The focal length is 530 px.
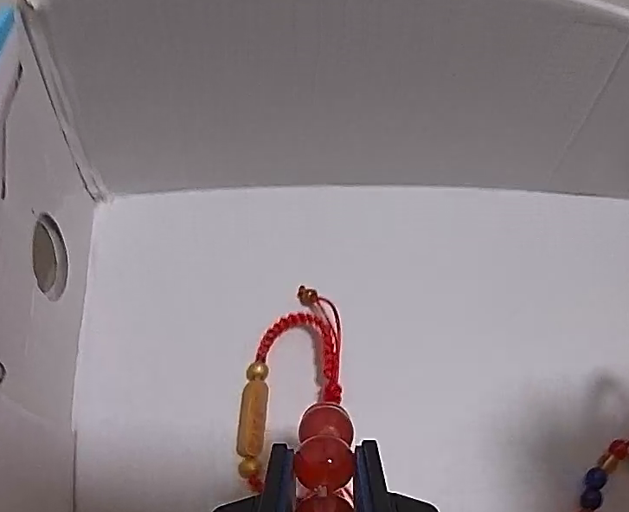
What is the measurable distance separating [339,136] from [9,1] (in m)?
0.148

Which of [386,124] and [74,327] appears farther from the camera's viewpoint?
[386,124]

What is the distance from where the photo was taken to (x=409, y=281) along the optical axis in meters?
0.238

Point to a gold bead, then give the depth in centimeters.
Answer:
[257, 372], 20.6 centimeters

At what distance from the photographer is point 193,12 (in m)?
0.170

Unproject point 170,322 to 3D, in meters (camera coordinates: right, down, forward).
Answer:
(-0.061, 0.027, 0.218)

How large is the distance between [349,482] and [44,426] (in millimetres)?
118

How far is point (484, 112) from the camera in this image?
0.224 metres

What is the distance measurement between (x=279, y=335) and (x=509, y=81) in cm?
14.6

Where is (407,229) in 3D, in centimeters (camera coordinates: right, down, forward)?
(4.4, -1.3, 25.2)

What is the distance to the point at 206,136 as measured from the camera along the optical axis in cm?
22.3

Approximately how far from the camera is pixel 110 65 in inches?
7.20

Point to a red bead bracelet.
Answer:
(324, 501)

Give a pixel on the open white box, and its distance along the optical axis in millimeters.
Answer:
[351, 53], 194 millimeters

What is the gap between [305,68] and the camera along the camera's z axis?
0.652ft

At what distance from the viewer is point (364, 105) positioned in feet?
0.714

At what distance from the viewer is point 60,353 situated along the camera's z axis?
0.620 ft

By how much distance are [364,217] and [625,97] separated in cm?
14.1

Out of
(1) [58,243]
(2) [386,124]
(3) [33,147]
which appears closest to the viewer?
(3) [33,147]

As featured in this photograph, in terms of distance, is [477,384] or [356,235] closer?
[477,384]
